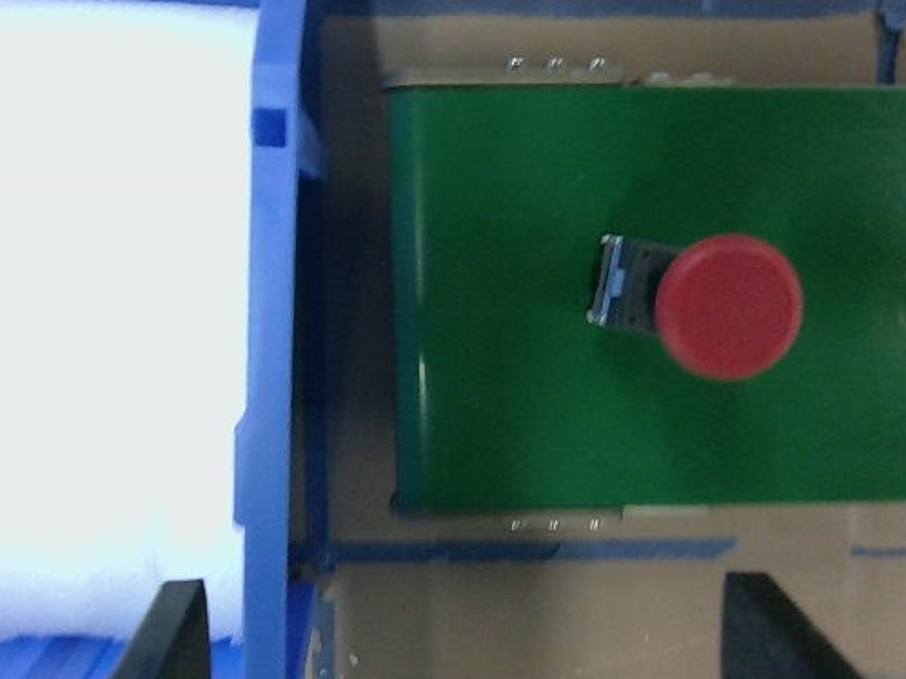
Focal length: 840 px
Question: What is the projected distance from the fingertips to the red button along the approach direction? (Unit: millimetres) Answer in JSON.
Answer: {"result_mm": 101}

